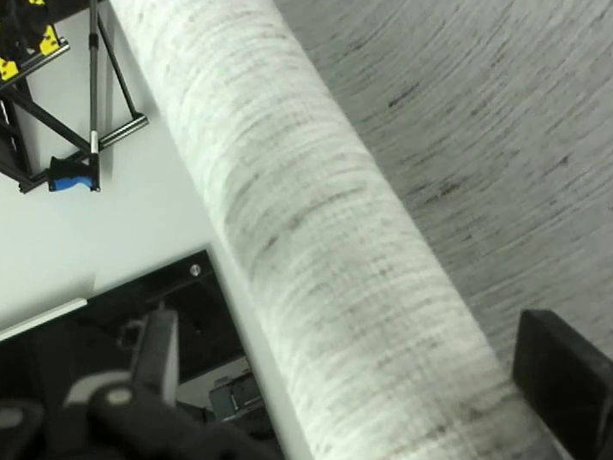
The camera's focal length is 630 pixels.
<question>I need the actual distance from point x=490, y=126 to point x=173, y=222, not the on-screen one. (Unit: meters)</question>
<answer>1.30 metres</answer>
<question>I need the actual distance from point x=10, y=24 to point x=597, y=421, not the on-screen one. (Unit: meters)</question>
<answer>1.38 metres</answer>
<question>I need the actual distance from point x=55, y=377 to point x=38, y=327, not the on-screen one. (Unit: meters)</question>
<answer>0.13 metres</answer>
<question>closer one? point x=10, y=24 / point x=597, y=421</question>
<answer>Point x=597, y=421</answer>
